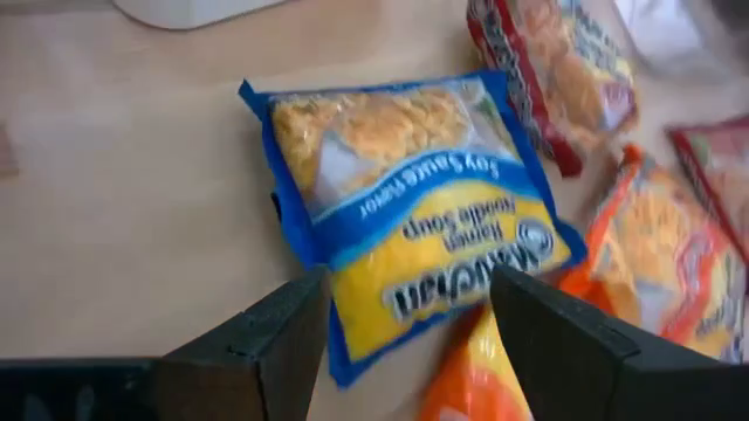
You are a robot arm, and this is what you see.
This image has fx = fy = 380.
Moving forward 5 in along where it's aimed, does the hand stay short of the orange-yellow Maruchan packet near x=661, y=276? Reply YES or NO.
NO.
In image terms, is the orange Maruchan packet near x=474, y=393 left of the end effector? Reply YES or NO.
NO.
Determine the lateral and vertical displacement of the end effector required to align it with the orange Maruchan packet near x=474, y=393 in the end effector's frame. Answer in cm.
right: 2.8, down: 6.1
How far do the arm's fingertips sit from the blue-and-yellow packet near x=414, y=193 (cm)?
5.4
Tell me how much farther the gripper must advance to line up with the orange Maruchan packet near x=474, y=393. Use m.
0.018
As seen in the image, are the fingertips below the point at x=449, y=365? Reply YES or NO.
NO.
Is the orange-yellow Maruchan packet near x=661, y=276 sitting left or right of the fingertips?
right
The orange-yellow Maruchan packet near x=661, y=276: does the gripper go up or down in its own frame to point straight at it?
down
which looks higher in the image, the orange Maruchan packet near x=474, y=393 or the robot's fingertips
The robot's fingertips.
